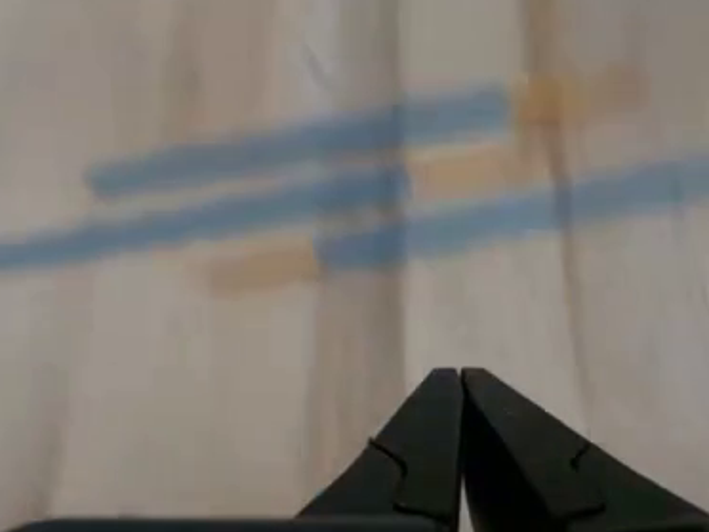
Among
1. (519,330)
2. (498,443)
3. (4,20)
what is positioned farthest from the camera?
(4,20)

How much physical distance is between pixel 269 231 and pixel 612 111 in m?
0.107

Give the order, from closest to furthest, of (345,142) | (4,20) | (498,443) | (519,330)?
(498,443), (519,330), (345,142), (4,20)

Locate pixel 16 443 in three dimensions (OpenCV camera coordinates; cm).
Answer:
(-9.3, 4.9, 17.4)

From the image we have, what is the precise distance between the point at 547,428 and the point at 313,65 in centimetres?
15.4

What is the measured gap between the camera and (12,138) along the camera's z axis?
0.209 meters

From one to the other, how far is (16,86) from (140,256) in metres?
0.082

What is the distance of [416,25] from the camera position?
0.199 m

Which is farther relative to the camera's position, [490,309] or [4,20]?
[4,20]

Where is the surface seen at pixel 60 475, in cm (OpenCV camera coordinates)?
(-7.9, 5.7, 16.9)

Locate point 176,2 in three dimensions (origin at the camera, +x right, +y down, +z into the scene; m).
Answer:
(-0.061, -0.090, 0.218)

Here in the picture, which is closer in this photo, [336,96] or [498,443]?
[498,443]

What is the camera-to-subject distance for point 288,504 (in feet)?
0.514

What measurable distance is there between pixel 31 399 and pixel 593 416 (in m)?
0.153

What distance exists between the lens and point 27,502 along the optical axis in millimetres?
168

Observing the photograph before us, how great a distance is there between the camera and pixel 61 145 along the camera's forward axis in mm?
205

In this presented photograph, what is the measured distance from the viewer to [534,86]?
185 millimetres

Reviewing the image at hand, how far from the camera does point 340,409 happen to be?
6.39 inches

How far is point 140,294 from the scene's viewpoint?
183 millimetres

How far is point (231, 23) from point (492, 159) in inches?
3.96

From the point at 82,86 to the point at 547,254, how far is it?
160 millimetres

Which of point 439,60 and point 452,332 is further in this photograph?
point 439,60

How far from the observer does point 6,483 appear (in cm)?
17.0
